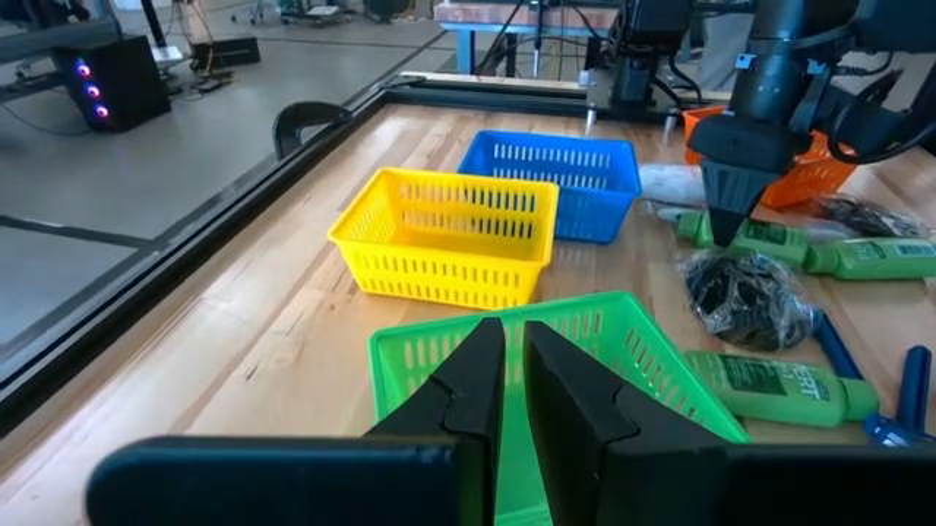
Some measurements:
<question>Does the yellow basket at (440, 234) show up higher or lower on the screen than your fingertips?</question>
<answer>higher</answer>
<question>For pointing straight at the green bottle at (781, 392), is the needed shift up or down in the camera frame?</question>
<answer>down</answer>
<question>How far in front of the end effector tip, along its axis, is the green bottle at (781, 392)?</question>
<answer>130 millimetres</answer>
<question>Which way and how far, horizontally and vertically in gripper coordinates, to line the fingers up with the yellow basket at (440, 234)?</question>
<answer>39 millimetres to the left and 64 millimetres down</answer>
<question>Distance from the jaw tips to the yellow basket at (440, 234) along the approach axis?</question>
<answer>325 millimetres</answer>
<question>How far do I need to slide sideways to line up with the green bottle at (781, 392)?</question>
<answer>165 millimetres to the right</answer>
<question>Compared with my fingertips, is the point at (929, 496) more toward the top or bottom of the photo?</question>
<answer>bottom</answer>
